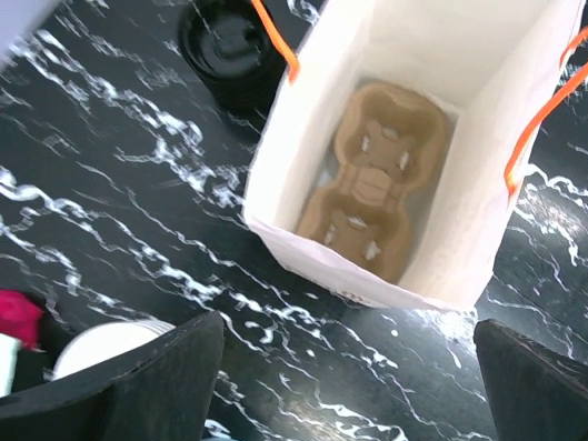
With pixel x growing to the right, is the black lid at pixel <226, 44>'s x-coordinate larger or smaller than the gripper's in the camera image? Answer: smaller
If this photo were rotated 90 degrees clockwise, would the brown pulp insert at pixel <391, 133> be below or above the black lid at pixel <226, 44>? Answer: below
To protect a centred gripper from the brown pulp insert at pixel <391, 133>, on which side should a bumper pad go, right or left? Answer: right
